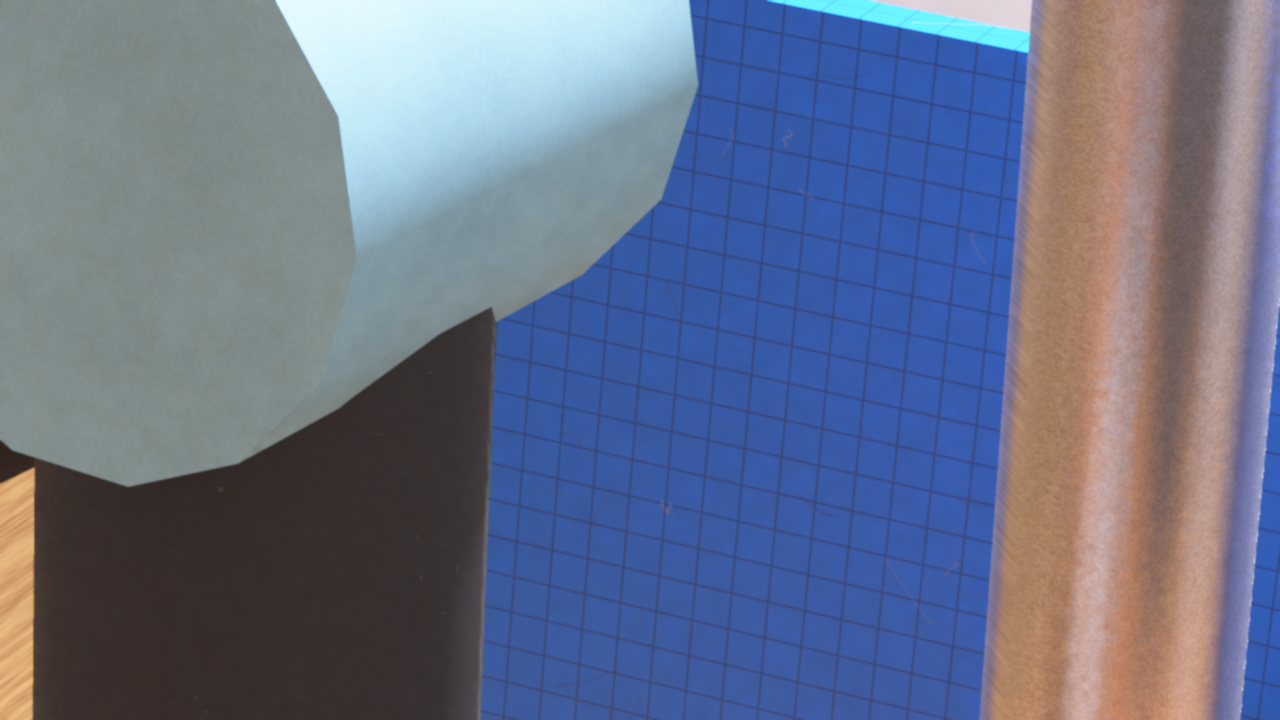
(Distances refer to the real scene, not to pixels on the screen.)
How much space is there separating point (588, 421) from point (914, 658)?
135 mm

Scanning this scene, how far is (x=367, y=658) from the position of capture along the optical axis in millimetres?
846

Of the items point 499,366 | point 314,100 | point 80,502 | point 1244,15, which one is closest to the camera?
point 314,100

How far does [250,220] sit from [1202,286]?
0.70 metres

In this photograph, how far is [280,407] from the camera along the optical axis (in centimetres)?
79.8

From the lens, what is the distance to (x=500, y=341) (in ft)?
6.00

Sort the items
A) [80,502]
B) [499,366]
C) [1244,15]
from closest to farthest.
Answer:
[80,502] → [1244,15] → [499,366]

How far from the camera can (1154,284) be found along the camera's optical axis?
4.795ft

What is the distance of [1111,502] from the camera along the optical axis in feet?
4.88

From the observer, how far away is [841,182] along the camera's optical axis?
1.76 metres

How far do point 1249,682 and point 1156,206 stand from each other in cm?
34.6

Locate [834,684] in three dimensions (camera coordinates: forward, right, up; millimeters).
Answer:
(1821, 65, -109)

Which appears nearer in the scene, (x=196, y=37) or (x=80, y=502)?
(x=196, y=37)

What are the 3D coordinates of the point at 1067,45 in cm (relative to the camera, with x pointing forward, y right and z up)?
(145.0, 11.4, 8.4)

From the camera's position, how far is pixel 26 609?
4024 mm

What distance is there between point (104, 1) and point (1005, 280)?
0.98m

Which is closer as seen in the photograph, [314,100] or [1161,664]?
[314,100]

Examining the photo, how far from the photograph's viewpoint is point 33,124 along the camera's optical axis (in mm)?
805

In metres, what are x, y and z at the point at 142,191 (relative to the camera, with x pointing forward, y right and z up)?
(0.799, -0.073, 0.025)

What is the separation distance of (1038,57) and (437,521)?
2.107 ft

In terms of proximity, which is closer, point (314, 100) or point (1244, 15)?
point (314, 100)

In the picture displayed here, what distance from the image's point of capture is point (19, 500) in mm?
4210

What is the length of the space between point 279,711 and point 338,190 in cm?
10.2
